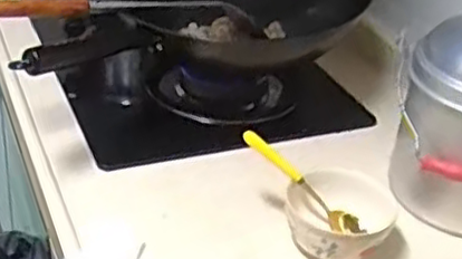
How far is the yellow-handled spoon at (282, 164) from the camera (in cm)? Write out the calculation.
Edge pixels: (242, 136), (358, 234)
Real span parallel to the image plane: about 17.1 cm
Span in the image = sqrt((358 - 242)^2 + (234 - 136)^2) = 152 px
Focal length: about 740 px
Distance = focal length * real span / span in the image = 740 * 17.1 / 152 = 83.3 cm
